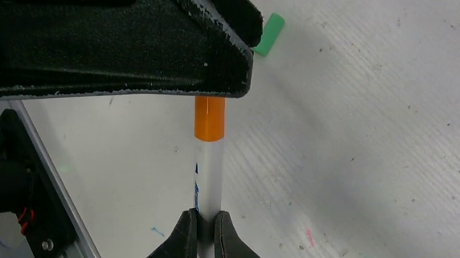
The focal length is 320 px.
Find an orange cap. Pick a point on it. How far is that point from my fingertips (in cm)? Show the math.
Where the fingertips would meet: at (206, 203), depth ≈ 14.9 cm
Orange cap: at (211, 108), depth ≈ 12.3 cm
Ahead = object depth − fingertip depth = 12.3 − 14.9 = -2.6 cm
Right of the fingertips ≈ 0.2 cm
Down from the fingertips ≈ -4.0 cm
Straight-line distance = √(ahead² + right² + down²) = √((-2.6)² + 0.2² + (-4.0)²) = 4.8 cm
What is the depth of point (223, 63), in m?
0.08
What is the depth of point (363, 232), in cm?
21.3
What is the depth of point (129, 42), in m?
0.08
